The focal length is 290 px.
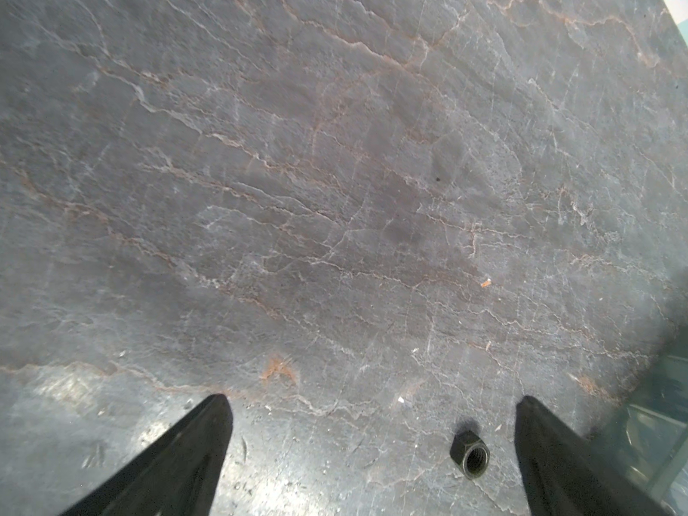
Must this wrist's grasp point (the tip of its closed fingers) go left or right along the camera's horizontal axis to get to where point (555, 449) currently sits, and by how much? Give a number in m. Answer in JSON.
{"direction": "right", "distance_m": 0.046}

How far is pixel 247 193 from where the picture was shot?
0.15 meters

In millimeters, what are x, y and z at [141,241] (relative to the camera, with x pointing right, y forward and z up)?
(-89, 136, 7)

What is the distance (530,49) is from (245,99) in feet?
0.69

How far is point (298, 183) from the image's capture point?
0.507 ft

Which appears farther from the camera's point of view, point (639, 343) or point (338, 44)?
point (639, 343)

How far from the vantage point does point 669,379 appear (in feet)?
0.74

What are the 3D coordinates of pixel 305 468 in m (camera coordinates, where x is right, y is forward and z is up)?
(-0.019, 0.155, -0.102)

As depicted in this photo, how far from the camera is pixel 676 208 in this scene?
25.4 cm

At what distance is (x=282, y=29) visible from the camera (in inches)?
5.99

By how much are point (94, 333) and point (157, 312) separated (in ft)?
0.08

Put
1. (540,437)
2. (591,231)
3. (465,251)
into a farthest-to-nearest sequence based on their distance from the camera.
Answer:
(591,231) → (465,251) → (540,437)

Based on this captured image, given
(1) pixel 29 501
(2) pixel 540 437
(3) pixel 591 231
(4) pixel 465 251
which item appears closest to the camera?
(2) pixel 540 437

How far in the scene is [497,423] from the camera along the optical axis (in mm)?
191

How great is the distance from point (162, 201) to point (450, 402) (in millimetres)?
191

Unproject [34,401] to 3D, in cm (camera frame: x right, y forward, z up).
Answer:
(-12.2, 12.6, -5.3)

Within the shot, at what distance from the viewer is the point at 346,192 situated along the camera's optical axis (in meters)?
0.16

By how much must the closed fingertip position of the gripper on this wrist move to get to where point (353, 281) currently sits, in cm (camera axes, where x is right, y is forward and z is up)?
(-0.2, 6.7, 3.6)

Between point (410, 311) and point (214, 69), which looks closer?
point (214, 69)

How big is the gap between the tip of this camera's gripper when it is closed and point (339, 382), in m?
0.07

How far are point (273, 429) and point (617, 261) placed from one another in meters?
0.29

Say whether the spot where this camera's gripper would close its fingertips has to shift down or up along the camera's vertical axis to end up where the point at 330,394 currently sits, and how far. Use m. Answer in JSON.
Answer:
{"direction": "down", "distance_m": 0.021}

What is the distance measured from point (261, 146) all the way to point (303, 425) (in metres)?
0.14

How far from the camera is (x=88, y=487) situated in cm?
13.1

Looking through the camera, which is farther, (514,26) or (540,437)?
(514,26)

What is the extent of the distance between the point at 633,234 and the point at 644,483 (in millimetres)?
179

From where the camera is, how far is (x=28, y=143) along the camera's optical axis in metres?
0.12
